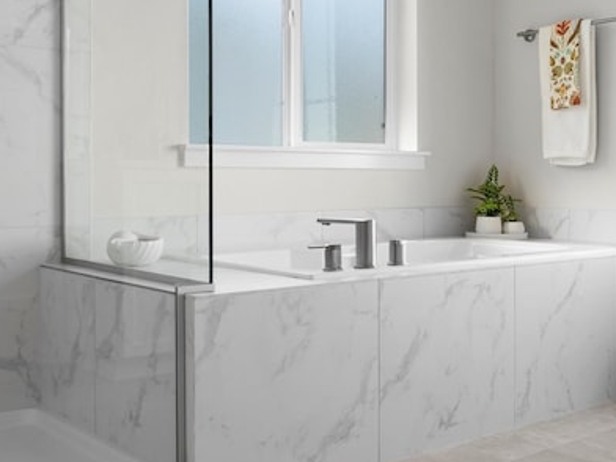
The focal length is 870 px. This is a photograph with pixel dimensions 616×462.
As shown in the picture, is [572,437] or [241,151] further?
[241,151]

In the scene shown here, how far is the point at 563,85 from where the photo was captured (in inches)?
150

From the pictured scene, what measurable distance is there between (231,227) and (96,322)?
3.43 ft

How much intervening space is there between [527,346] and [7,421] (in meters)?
1.65

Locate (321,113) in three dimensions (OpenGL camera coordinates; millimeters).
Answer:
(59, 512, -3801)

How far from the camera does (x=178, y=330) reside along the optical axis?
2.27m

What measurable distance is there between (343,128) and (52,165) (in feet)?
4.89

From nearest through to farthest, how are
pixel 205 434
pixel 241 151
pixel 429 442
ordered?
pixel 205 434 < pixel 429 442 < pixel 241 151

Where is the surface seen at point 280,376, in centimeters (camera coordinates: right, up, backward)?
(-7, -39, -236)

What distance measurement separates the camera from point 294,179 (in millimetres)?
3605

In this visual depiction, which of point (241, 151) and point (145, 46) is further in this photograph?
point (241, 151)

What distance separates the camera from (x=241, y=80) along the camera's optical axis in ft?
11.7

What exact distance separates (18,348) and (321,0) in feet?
6.46

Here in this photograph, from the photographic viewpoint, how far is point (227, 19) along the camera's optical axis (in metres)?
3.51

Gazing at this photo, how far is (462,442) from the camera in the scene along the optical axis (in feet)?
9.06

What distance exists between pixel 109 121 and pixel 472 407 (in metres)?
1.43

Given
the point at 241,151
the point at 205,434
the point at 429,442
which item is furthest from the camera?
the point at 241,151

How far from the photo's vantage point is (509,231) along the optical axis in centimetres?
399

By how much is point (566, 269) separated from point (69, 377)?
1.71 metres

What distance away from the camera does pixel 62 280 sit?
8.72ft

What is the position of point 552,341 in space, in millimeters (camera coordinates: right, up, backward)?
(856, -388, -3033)

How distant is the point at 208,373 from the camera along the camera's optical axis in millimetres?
2238

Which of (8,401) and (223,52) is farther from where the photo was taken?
(223,52)
